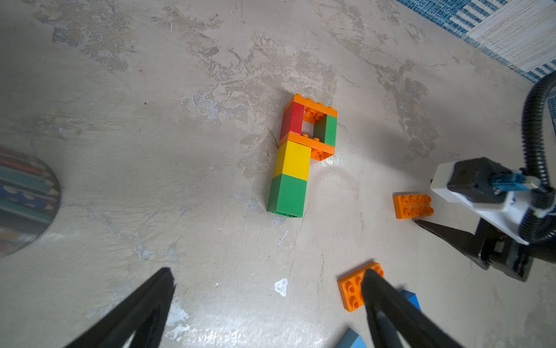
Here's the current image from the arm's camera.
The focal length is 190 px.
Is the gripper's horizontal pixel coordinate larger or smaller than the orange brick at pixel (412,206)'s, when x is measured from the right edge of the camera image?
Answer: larger
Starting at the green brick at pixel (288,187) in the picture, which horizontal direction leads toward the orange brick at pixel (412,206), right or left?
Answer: right
